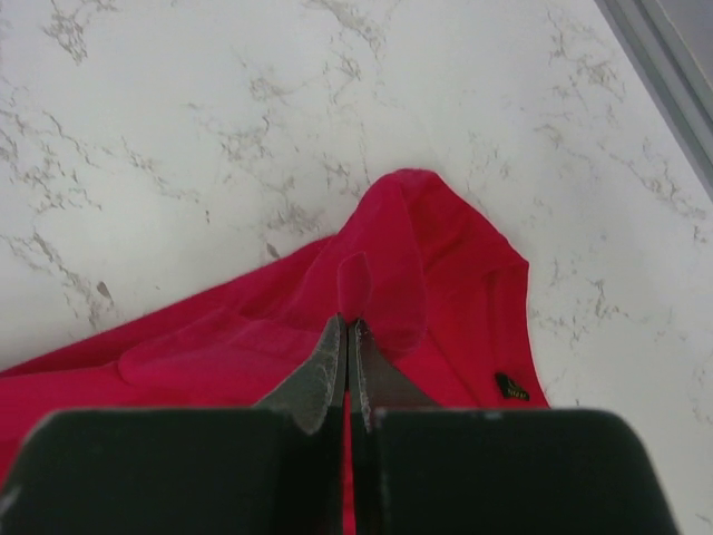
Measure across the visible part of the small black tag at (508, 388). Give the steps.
Physical span ≈ 2.0 cm
Endpoints: (494, 377), (522, 399)
Span in pixels = √((522 − 494)² + (399 − 377)²) = 36 px
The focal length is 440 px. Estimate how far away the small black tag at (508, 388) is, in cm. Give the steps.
Distance = focal length × physical span / span in pixels = 440 × 2.0 / 36 = 24.4 cm
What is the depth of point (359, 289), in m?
0.150
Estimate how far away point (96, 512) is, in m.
0.030
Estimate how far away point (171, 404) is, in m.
0.275
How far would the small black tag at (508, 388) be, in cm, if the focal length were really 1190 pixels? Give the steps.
Distance = focal length × physical span / span in pixels = 1190 × 2.0 / 36 = 66.1 cm
